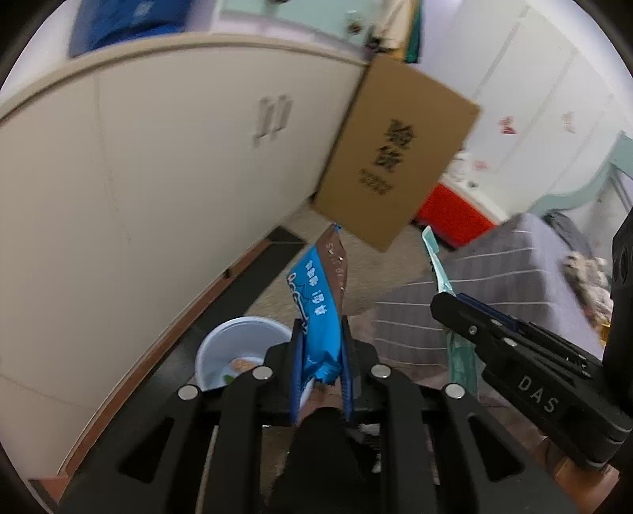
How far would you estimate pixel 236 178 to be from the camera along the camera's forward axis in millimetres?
539

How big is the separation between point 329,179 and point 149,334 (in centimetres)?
95.4

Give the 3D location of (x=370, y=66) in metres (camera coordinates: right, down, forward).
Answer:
(0.197, -0.747, 0.674)

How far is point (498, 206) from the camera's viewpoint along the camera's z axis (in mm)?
1301

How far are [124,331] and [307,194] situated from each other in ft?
3.089

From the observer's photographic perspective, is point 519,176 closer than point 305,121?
No

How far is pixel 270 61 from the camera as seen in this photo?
34.5 cm

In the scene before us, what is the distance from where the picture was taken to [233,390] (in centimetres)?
6.4

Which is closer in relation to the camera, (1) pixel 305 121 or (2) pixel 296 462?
(2) pixel 296 462

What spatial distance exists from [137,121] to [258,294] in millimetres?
714

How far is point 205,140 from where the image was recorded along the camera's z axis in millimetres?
364

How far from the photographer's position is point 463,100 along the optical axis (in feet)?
1.945

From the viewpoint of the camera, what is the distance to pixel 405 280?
1.136 m

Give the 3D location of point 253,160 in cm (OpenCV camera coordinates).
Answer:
(-16.0, -25.9, 55.2)

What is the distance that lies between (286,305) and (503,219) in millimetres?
1376

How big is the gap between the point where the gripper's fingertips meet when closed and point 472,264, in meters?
0.294

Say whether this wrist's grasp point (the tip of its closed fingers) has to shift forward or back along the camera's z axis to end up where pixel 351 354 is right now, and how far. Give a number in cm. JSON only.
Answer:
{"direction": "back", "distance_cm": 4.6}

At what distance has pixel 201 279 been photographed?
668mm

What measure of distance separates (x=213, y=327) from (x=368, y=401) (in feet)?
2.572

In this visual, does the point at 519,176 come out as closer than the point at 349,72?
No

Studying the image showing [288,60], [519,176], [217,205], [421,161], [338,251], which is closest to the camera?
[338,251]

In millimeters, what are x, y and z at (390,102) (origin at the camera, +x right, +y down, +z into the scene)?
(268, -604, 732)

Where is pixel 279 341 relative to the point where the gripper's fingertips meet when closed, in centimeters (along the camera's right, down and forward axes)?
(-9.3, 15.2, 43.5)

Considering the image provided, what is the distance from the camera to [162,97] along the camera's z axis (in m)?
0.224

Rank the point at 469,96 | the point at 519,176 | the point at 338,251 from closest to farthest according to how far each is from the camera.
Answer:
1. the point at 338,251
2. the point at 469,96
3. the point at 519,176

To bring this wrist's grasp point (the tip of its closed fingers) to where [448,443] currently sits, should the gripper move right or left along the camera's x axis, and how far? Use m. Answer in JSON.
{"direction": "right", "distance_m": 0.036}

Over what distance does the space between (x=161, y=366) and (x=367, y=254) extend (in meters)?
0.991
